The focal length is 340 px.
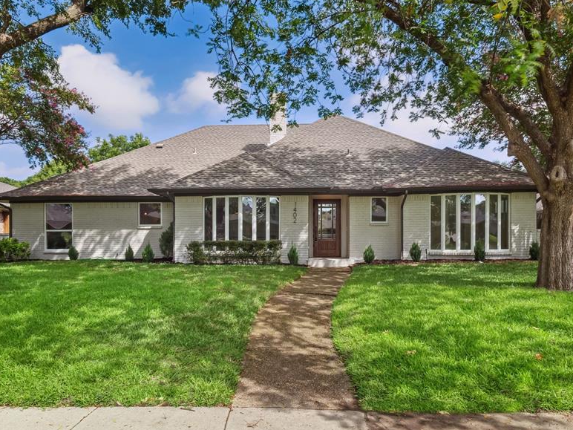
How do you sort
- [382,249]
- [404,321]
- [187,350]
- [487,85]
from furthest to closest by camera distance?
1. [382,249]
2. [487,85]
3. [404,321]
4. [187,350]

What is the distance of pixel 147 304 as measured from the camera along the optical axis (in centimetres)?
644

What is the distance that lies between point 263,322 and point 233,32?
5.72m

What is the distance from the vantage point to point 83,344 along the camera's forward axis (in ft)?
15.3

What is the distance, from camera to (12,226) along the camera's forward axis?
1417cm

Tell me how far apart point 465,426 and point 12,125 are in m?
17.0

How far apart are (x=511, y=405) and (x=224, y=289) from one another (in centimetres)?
564

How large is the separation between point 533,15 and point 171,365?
7.18m

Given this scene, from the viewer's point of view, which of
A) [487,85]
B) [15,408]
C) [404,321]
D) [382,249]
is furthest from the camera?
[382,249]

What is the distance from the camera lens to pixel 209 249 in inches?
482

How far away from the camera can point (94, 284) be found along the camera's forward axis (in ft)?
26.4

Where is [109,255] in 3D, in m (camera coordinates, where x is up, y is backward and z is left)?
(-1.66, -14.20, 7.31)

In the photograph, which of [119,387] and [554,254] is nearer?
[119,387]

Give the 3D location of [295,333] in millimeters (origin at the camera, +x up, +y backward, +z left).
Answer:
(-1823, -5447, -138)

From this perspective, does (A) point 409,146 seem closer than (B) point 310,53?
No

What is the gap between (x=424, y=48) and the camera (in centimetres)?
764

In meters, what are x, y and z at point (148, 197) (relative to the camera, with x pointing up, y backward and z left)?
(0.73, -13.65, 5.50)

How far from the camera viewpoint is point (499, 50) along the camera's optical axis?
6764mm

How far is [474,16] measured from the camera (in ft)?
21.5

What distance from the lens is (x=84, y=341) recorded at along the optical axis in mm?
4737

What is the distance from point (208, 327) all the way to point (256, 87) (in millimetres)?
5527

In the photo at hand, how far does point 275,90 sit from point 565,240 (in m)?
7.10
